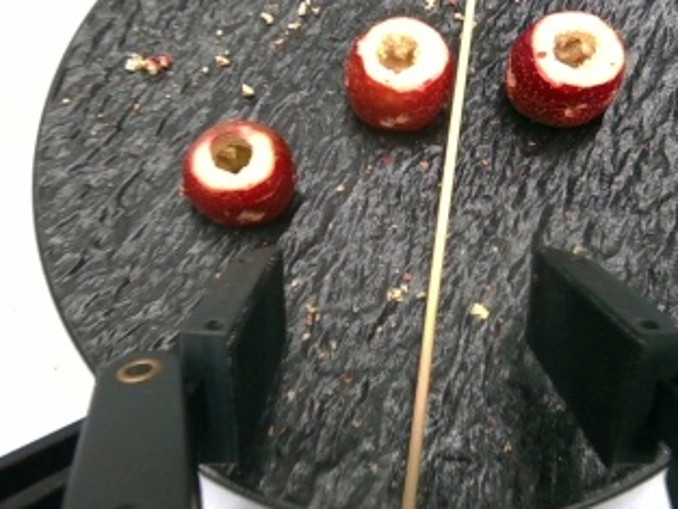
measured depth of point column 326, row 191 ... 0.137 metres.
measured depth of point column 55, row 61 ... 0.172 metres.
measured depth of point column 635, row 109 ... 0.135 metres.
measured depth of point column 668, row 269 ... 0.117 metres.
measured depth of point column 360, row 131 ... 0.144 metres.
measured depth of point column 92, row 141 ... 0.137 metres.
